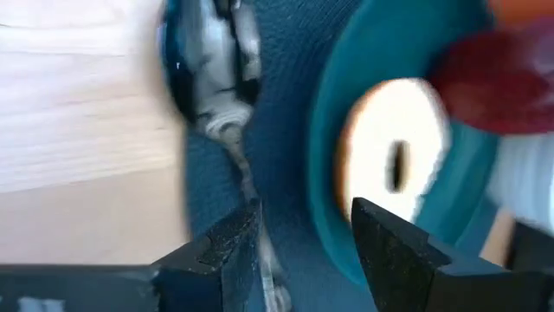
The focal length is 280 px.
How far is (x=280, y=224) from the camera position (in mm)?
154

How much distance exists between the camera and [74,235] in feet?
0.375

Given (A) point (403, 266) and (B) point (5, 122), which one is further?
(B) point (5, 122)

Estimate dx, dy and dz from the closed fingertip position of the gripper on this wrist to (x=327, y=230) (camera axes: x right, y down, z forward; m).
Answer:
(0.017, 0.021, 0.048)

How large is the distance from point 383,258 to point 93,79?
4.78 inches

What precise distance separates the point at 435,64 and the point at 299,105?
10.6 cm

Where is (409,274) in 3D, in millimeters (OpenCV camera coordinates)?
(31, 28, 67)

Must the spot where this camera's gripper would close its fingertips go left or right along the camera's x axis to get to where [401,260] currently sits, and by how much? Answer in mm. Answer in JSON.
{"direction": "right", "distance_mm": 21}

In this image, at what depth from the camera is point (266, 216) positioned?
0.147m

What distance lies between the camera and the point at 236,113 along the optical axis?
0.406ft

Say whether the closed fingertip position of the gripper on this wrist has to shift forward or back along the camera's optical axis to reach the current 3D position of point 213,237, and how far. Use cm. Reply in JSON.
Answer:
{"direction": "back", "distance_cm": 3.8}

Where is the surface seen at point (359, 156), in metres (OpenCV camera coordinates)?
(0.045, -0.001, 0.158)

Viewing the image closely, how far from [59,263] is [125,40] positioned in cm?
9.4

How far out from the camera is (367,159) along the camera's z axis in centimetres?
16.4

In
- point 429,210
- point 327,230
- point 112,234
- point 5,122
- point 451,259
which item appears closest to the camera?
point 451,259

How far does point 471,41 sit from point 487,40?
0.010 metres

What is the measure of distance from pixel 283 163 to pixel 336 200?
4.3 centimetres

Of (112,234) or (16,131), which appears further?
(112,234)

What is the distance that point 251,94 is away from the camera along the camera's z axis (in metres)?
0.124

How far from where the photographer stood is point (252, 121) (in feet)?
0.432

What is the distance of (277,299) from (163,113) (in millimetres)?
122

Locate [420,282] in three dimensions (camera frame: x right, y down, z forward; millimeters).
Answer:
(32, 28, 62)

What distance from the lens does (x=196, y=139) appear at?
12.6cm

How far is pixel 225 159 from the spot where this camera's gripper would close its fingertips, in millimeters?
46

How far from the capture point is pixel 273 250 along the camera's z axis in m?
0.155

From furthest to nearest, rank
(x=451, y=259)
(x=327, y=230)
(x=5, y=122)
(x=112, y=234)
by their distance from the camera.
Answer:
(x=327, y=230) > (x=112, y=234) > (x=5, y=122) > (x=451, y=259)

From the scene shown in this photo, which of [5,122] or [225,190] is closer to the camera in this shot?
[5,122]
